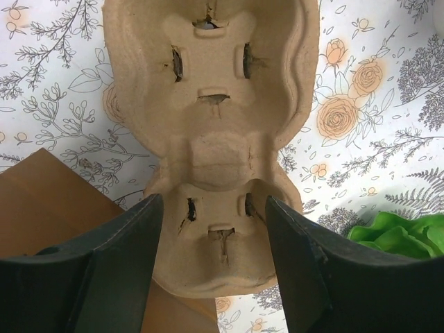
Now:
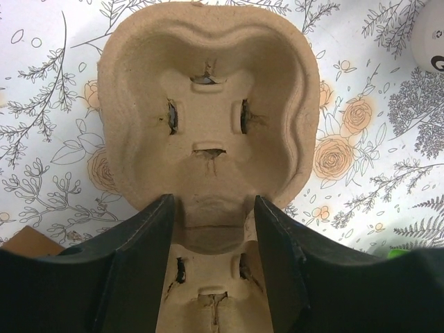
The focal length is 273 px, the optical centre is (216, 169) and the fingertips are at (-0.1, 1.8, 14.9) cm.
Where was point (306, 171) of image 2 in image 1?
[305, 109]
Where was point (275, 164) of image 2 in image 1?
[276, 104]
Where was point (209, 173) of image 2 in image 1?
[214, 117]
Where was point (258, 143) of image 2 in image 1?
[260, 87]
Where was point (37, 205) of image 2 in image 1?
[53, 129]
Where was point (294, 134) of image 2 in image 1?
[294, 74]
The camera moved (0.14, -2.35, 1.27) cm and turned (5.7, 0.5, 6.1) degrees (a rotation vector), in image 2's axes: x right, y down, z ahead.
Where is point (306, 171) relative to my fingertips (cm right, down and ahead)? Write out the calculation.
Same point in image 1: (305, 109)
Lens distortion: small
With the camera's turn undone = (305, 109) rotated by (-5.7, -0.5, -6.1) degrees = (295, 128)
Shift in y = 128 - 171 = -43 px
Pixels from centre = 128 - 169 = -41 px
Depth = (focal length * move down - pixels from centre * move ahead) / shift = (273 * (-2.35) - (-41) * 1.27) / (-43) = (-641.55 - (-52.07)) / (-43) = -589.48 / (-43) = 13.7 cm
Right of the camera = (x - centre x) * depth / focal length = (306 - 216) * 13.7 / 273 = 4.5 cm
Down from the camera = (y - centre y) * depth / focal length = (171 - 169) * 13.7 / 273 = 0.1 cm
From the fingertips = (right, down, depth) - fingertips = (4.5, 0.1, 13.7) - (-0.1, 1.8, 14.9) = (4.6, -1.7, -1.2) cm
Would the fingertips close on that exact spot? no
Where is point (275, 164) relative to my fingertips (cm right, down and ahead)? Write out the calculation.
Same point in image 1: (276, 104)
Lens distortion: small
With the camera's turn undone = (276, 104) rotated by (-5.7, -0.5, -6.1) degrees = (267, 126)
Shift in y = 126 - 164 = -38 px
Pixels from centre = 126 - 169 = -43 px
Depth = (focal length * move down - pixels from centre * move ahead) / shift = (273 * (-2.35) - (-43) * 1.27) / (-38) = (-641.55 - (-54.61)) / (-38) = -586.94 / (-38) = 15.4 cm
Right of the camera = (x - centre x) * depth / focal length = (275 - 216) * 15.4 / 273 = 3.3 cm
Down from the camera = (y - centre y) * depth / focal length = (164 - 169) * 15.4 / 273 = -0.3 cm
From the fingertips = (right, down, depth) - fingertips = (3.3, -0.3, 15.4) - (-0.1, 1.8, 14.9) = (3.4, -2.1, 0.5) cm
Would the fingertips close on that exact spot? no
